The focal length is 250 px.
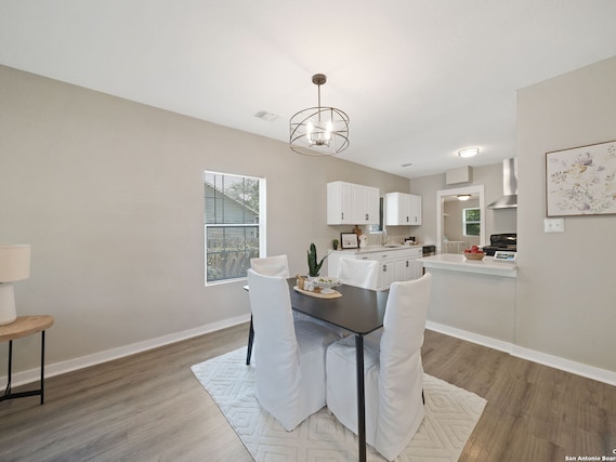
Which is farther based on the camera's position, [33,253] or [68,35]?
[33,253]

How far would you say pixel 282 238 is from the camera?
12.3 feet

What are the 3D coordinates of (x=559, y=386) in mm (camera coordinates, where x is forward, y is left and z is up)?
(1939, -1963, -1217)

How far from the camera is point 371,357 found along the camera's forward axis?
1.52 metres

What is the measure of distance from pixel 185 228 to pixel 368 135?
2718 millimetres

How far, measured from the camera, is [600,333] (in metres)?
2.03

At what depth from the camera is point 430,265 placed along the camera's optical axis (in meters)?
3.08

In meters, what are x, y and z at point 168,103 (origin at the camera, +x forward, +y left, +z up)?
(2.67, 1.46, 1.34)

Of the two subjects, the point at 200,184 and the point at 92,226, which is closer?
the point at 92,226

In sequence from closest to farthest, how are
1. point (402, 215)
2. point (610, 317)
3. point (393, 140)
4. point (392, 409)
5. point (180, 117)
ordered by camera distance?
point (392, 409)
point (610, 317)
point (180, 117)
point (393, 140)
point (402, 215)

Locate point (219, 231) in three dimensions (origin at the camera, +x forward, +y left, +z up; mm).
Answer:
(3332, 1158, 0)

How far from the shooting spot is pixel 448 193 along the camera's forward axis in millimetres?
5581

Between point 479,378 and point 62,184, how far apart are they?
155 inches

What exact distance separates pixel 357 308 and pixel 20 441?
218 cm

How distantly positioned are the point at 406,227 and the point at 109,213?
586 cm

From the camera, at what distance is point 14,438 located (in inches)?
61.3

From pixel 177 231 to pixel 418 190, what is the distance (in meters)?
5.48

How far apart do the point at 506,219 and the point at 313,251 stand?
176 inches

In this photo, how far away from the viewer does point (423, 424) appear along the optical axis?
159 centimetres

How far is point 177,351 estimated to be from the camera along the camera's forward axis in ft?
8.62

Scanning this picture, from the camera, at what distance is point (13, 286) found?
2023mm

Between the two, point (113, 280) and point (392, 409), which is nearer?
point (392, 409)

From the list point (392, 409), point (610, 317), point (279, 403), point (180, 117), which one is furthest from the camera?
point (180, 117)
